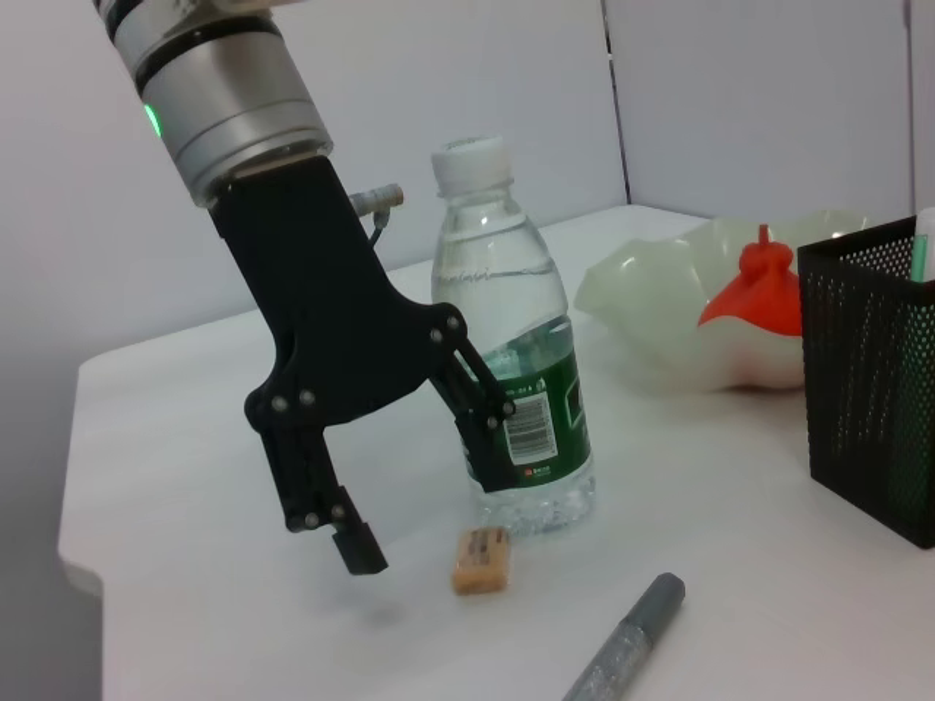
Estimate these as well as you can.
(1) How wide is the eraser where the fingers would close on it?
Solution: The breadth of the eraser is about 22 mm.
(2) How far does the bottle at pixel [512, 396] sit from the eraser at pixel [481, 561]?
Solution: The vector from the eraser to the bottle has a length of 71 mm.
